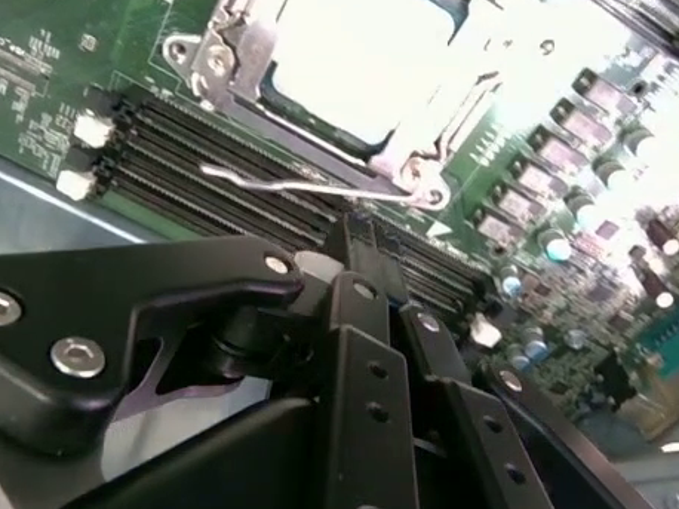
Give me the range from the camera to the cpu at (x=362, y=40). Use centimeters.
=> It's roughly 17.0 cm from the lens.
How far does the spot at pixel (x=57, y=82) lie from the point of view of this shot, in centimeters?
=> Around 18.5 cm.
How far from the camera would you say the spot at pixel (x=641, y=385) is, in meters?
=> About 0.220 m from the camera.
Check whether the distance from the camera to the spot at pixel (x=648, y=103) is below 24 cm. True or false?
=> true
